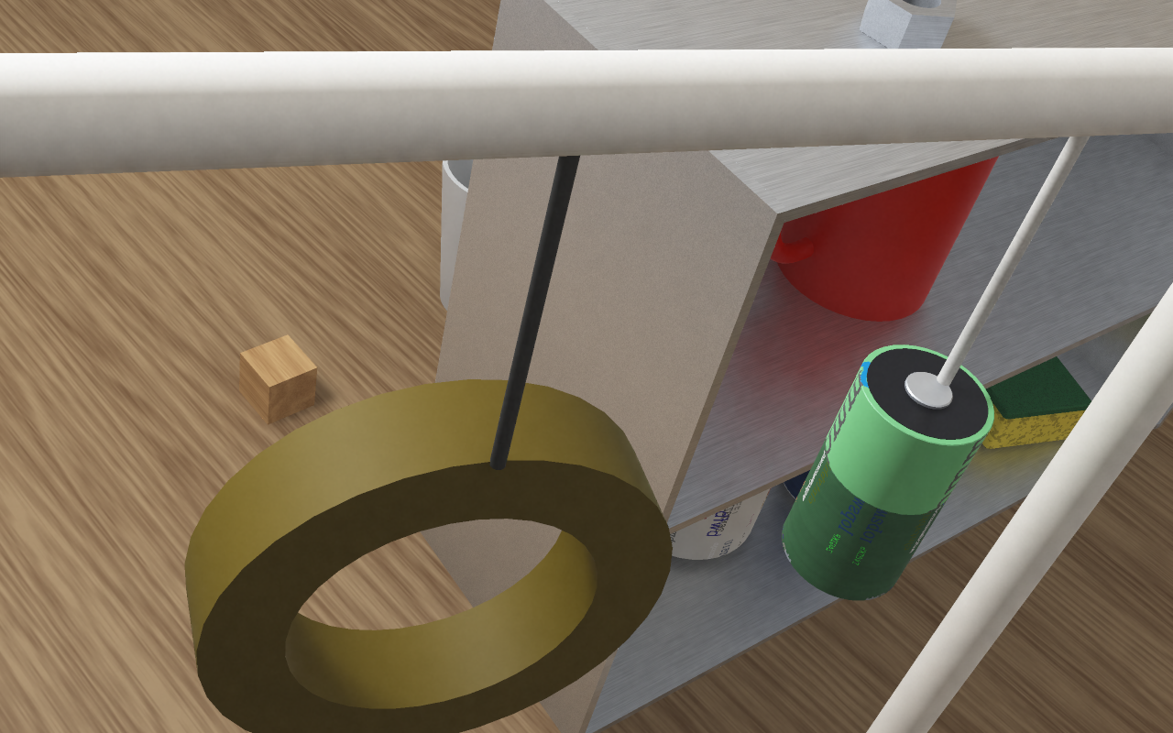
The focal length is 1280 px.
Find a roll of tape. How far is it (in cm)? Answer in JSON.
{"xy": [399, 492], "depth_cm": 26.4}
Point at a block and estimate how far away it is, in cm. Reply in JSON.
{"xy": [278, 378], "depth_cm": 71.8}
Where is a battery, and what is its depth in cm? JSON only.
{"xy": [884, 471], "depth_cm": 29.8}
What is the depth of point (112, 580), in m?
0.640
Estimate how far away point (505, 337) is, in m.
0.562
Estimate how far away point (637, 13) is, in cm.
47.6
